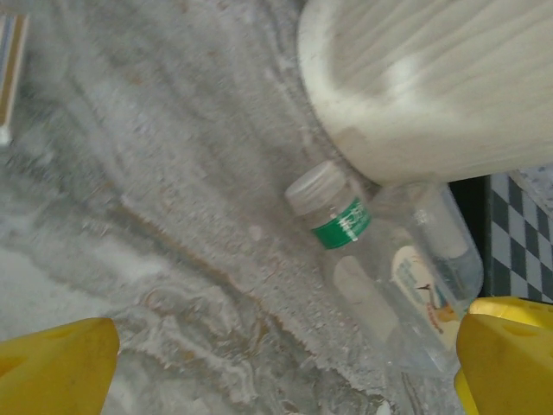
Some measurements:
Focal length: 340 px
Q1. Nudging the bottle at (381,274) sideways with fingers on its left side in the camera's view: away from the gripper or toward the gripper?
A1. away from the gripper

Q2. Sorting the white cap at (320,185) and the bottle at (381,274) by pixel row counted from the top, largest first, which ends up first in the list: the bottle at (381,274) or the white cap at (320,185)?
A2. the bottle

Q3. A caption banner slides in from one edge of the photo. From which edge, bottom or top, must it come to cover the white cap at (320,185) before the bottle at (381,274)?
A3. top

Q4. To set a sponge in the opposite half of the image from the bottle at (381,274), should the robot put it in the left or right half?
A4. left

